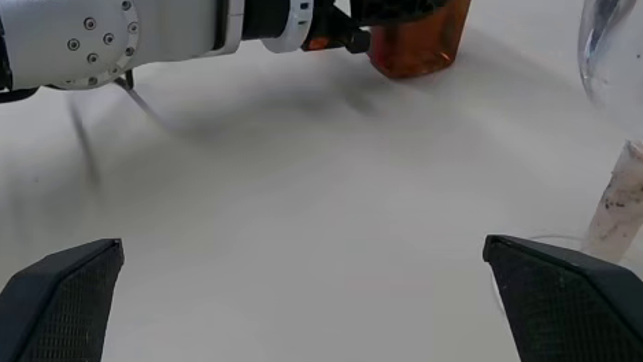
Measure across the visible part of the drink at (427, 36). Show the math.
Real size ≈ 6.8 cm
Endpoints: (376, 68), (468, 11)
Size in pixels = √((468 - 376)² + (68 - 11)²) = 108 px
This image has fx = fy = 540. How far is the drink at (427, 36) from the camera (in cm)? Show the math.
Depth = focal length × real size / size in pixels = 540 × 6.8 / 108 = 34.0 cm
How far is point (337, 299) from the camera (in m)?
0.232
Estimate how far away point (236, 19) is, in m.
0.294
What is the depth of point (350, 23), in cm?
32.2
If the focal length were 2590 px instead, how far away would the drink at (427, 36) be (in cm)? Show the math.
Depth = focal length × real size / size in pixels = 2590 × 6.8 / 108 = 163.1 cm
